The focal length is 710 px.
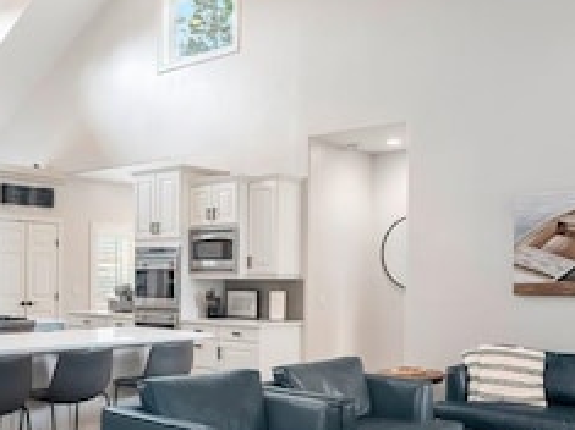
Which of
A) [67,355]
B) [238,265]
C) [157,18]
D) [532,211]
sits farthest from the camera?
[157,18]

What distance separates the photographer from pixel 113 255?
9.54m

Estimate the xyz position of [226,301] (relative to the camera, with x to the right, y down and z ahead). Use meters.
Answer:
(-0.63, 0.90, 7.20)

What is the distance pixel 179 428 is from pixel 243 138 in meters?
4.48

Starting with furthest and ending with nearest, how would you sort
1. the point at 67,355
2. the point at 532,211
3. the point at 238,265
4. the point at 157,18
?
the point at 157,18
the point at 238,265
the point at 532,211
the point at 67,355

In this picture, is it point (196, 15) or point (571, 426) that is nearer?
point (571, 426)

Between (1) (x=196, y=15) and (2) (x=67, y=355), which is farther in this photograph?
(1) (x=196, y=15)

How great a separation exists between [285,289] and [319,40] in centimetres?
235

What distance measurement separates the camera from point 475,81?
5739 millimetres

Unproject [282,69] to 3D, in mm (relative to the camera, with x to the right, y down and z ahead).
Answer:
(-56, -1368, 7014)

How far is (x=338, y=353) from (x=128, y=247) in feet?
13.3

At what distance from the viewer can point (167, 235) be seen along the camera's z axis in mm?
7175

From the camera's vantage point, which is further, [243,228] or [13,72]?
[13,72]

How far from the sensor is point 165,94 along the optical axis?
7998mm

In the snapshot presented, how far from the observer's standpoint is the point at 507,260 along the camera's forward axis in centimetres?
546

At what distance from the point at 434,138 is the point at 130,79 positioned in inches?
156

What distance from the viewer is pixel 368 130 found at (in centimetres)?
646

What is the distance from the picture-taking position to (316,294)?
6759 millimetres

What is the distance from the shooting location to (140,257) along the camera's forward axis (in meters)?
7.44

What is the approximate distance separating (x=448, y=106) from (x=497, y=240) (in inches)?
45.7

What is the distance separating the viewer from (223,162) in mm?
7335

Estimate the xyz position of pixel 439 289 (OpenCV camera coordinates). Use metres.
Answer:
(1.23, 0.62, 5.79)

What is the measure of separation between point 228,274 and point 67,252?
3.03 meters
